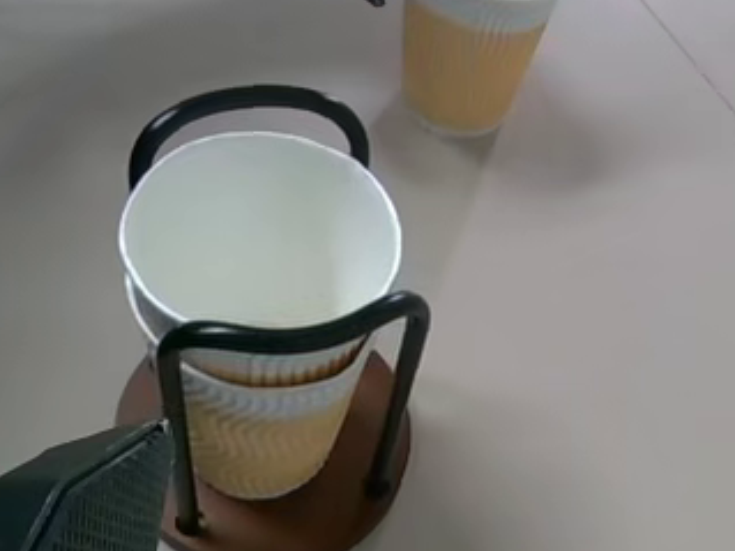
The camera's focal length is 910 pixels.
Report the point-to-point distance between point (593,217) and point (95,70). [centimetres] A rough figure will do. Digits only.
24
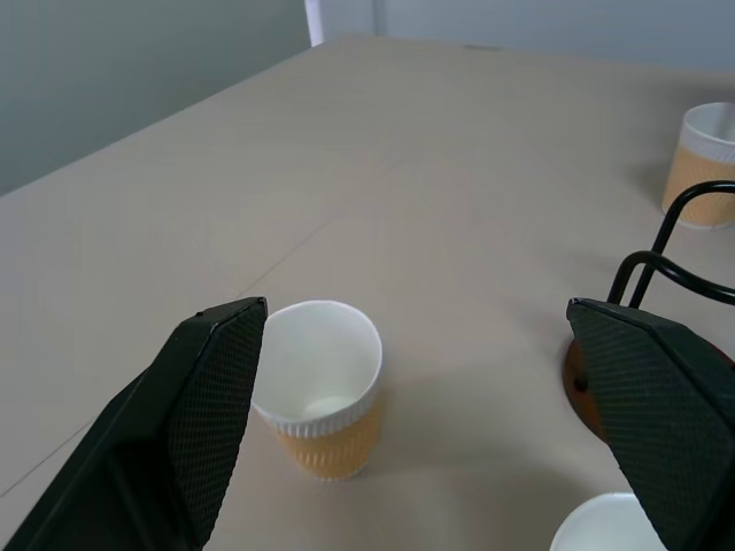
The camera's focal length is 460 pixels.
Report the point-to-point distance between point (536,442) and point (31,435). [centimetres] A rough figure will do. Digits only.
33
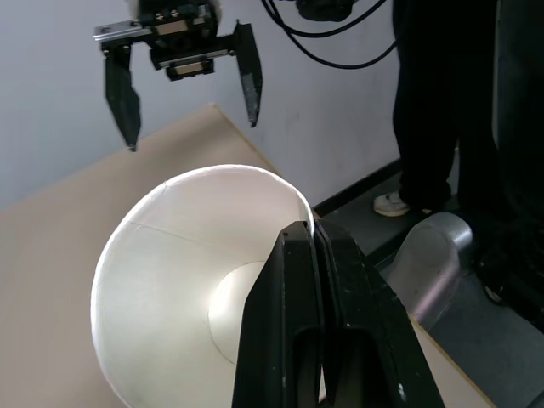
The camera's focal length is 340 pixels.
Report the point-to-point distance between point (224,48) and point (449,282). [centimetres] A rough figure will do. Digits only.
37
